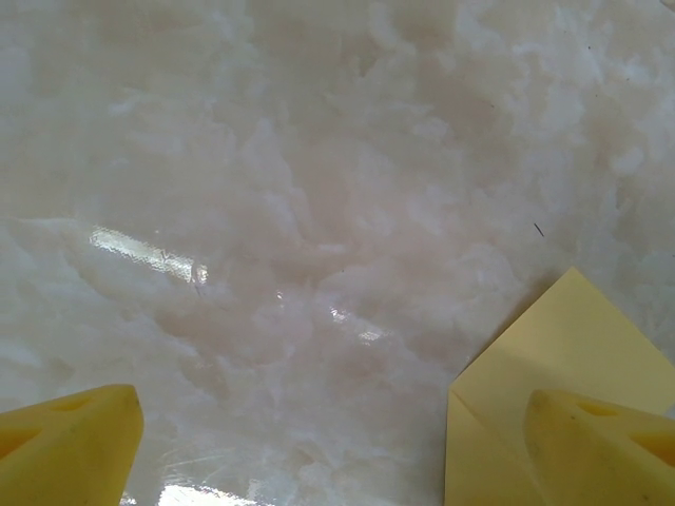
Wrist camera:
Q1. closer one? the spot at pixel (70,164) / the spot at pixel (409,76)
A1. The spot at pixel (70,164).

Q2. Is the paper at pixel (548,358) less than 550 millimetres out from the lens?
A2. Yes.

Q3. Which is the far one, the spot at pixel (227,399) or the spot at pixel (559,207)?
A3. The spot at pixel (559,207).

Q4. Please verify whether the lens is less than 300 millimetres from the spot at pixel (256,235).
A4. Yes.

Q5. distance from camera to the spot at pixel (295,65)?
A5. 208 millimetres.

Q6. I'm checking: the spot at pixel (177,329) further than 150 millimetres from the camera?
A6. Yes.

